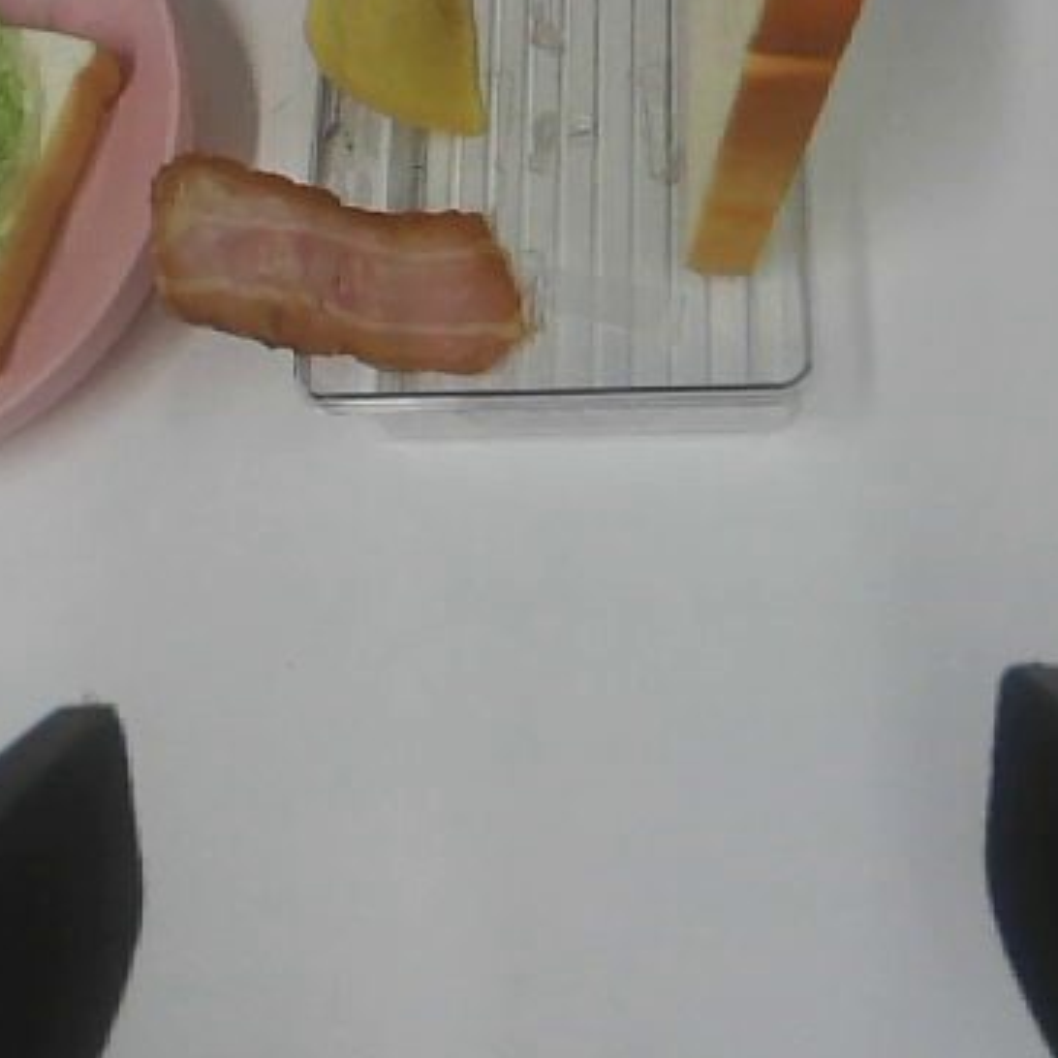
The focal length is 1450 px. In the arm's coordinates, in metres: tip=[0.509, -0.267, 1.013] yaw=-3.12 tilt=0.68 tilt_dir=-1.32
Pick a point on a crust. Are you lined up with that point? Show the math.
Crust: pixel (68, 143)
Going straight down, the gripper lands at: (699, 830)
Offset right in the image ≈ -0.182 m
Offset up in the image ≈ 0.201 m
Image right, in the arm's axes = (cos(yaw), sin(yaw)) = (cos(-3.12), sin(-3.12)) = (-1.000, -0.022)
Image up, in the arm's axes = (-sin(yaw), cos(yaw)) = (0.022, -1.000)
Move = offset right × image right + offset up × image up = -0.182 × (-1.000, -0.022) + 0.201 × (0.022, -1.000) = (0.186, -0.197) m
New position = tip + move = (0.509, -0.267) + (0.186, -0.197) = (0.695, -0.464) m
Distance to move = √(0.186² + (-0.197)²) = 0.271 m
Lined up (within 0.02 m)? 0.271 ≥ 0.02, so no
